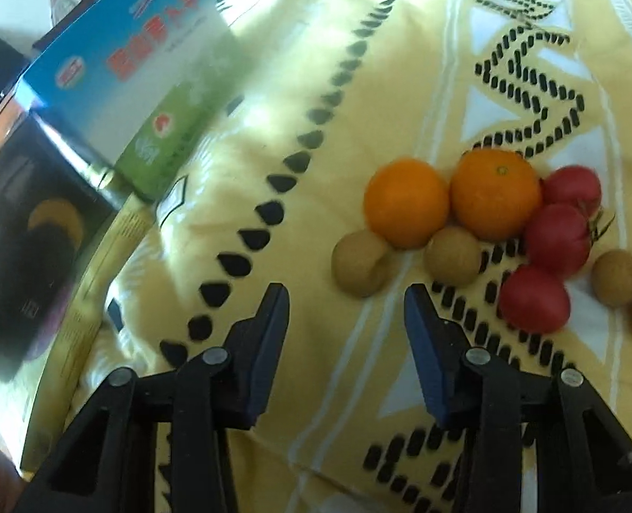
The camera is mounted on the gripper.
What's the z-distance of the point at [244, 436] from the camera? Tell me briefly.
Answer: About 12.0 centimeters.
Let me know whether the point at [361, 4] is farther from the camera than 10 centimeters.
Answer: Yes
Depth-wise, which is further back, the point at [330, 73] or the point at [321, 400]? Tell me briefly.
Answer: It's the point at [330, 73].
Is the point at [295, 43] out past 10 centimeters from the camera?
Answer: Yes
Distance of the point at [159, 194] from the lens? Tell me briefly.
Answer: The point at [159, 194] sits about 23.1 centimeters away.
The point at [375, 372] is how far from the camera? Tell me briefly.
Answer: The point at [375, 372] sits about 10.8 centimeters away.
